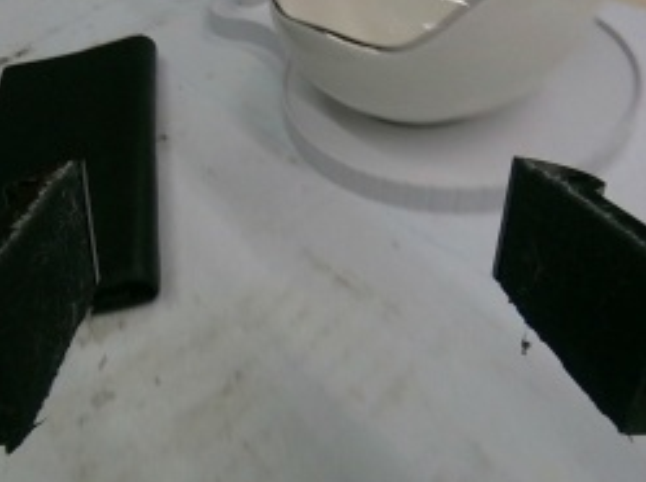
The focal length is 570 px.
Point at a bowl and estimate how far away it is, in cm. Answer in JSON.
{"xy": [431, 6], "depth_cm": 27.6}
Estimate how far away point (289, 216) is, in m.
0.250
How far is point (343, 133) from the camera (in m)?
0.261
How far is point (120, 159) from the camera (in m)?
0.267
